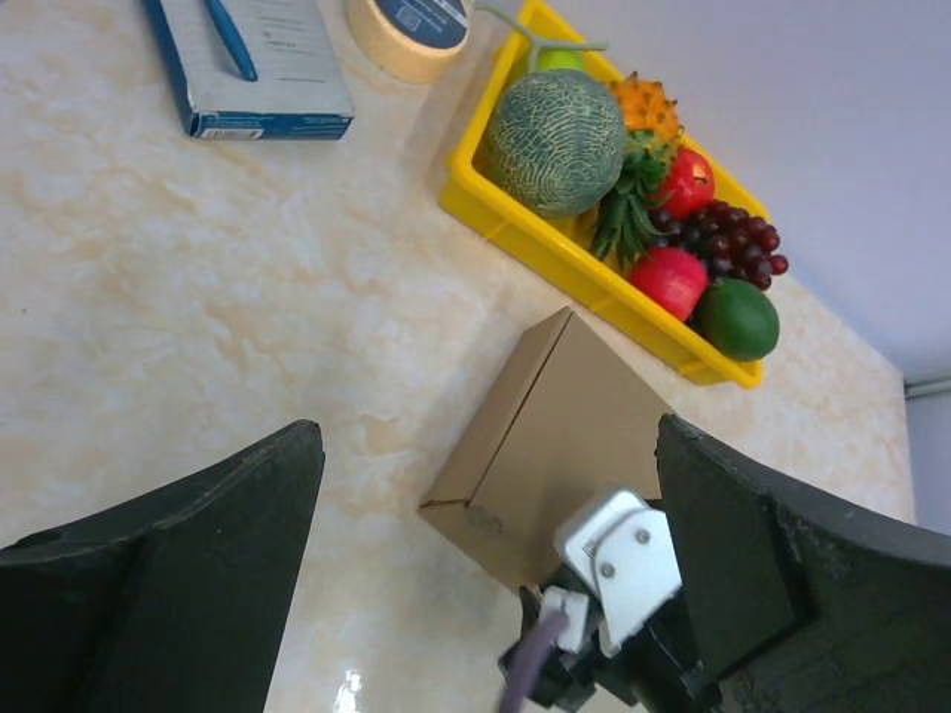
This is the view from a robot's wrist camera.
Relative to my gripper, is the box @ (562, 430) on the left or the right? Should be right.
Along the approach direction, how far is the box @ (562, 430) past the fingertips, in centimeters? It's 14.7 cm.
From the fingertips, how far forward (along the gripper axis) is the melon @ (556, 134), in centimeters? Looks like 32.8 cm.
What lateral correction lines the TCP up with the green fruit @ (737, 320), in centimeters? 22.4 cm to the right or so.
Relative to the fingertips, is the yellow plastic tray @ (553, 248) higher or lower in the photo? In the photo, the yellow plastic tray @ (553, 248) appears higher than the fingertips.
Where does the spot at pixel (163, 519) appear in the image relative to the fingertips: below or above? The spot at pixel (163, 519) appears below the fingertips in the image.
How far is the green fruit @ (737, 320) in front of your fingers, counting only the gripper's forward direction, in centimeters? 27.9 cm along the approach axis.
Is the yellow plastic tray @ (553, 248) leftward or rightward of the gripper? The yellow plastic tray @ (553, 248)? right.
